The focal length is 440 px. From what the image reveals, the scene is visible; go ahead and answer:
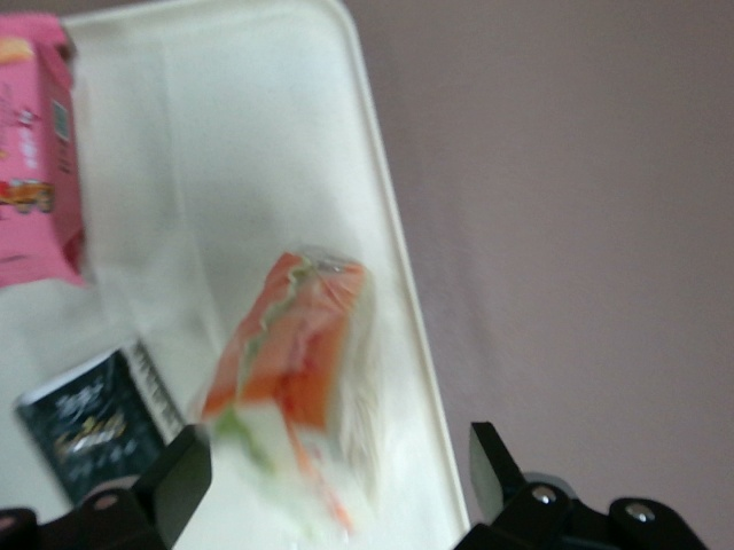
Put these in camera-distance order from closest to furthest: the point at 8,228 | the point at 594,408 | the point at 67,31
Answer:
the point at 8,228 < the point at 67,31 < the point at 594,408

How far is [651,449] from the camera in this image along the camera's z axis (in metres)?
0.254

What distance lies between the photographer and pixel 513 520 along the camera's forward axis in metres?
0.087

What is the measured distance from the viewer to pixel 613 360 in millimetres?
250

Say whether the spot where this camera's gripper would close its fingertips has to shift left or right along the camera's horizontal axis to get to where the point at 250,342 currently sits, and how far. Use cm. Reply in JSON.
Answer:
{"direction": "left", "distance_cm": 3.2}

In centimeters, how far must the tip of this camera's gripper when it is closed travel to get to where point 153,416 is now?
10.7

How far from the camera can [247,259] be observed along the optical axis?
9.04 inches

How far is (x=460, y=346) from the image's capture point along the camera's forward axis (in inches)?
9.54

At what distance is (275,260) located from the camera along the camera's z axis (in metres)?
0.230

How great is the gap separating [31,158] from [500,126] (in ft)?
0.735

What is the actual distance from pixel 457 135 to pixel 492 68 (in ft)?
0.136

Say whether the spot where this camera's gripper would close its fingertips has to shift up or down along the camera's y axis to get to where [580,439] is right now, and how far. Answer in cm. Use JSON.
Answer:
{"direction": "down", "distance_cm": 4.1}

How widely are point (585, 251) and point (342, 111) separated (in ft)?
0.503

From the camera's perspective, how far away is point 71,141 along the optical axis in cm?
21.5

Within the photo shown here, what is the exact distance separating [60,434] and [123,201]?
114mm

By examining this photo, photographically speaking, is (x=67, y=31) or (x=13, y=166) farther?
(x=67, y=31)

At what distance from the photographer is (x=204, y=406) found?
137 millimetres

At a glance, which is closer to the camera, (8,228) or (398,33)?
(8,228)

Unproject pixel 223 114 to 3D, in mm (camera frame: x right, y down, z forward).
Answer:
(-76, -83, 226)

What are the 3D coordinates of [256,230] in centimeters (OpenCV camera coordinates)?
(-6.0, -2.3, 22.9)

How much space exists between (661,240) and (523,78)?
12.0 centimetres

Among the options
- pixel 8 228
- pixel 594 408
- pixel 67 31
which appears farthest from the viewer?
pixel 594 408

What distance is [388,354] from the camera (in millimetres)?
238

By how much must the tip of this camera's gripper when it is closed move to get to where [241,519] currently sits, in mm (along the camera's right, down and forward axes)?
(-60, 78, 80)

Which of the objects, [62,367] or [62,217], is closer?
[62,217]

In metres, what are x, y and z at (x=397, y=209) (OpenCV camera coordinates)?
(0.013, -0.035, 0.235)

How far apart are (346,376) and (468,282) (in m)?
0.109
